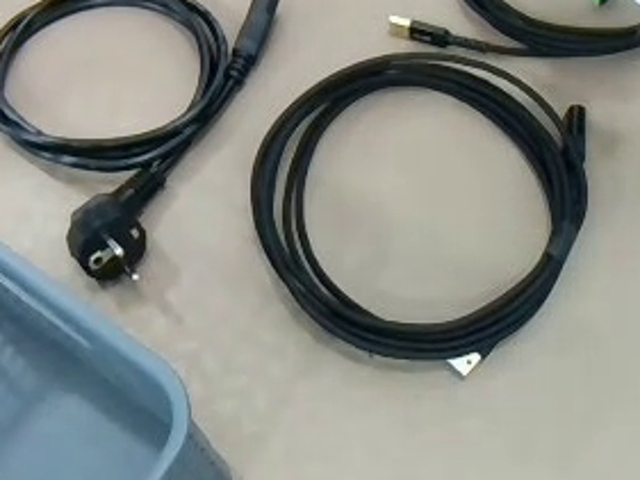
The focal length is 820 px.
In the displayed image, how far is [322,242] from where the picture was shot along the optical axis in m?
0.417

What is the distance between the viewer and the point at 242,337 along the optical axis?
0.399 meters

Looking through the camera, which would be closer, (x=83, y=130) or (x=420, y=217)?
(x=420, y=217)

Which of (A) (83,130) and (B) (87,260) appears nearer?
(B) (87,260)

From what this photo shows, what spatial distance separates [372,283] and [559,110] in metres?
0.146

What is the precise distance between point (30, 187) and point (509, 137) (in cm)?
26.6

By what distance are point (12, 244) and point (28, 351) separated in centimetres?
6.5

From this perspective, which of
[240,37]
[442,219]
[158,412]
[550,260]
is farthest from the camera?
[240,37]

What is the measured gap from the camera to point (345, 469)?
1.203 feet

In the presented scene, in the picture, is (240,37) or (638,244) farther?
(240,37)

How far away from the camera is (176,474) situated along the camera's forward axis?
0.874 feet

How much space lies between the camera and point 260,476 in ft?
1.210

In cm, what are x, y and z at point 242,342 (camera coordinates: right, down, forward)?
(-3.8, 4.9, 39.8)

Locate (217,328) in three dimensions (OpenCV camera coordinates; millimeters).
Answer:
(-51, 43, 402)

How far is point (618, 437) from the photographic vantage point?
1.184 ft

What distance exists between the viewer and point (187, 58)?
47.7 centimetres

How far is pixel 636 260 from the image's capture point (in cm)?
39.8

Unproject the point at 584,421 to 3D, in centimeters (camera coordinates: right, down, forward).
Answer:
(12.4, 8.5, 36.6)

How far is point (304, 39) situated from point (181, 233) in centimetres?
13.7

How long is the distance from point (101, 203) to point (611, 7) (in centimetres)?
31.7

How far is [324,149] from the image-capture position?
44.0cm

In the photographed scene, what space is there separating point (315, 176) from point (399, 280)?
74 millimetres

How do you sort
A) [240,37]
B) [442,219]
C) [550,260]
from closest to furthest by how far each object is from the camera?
1. [550,260]
2. [442,219]
3. [240,37]
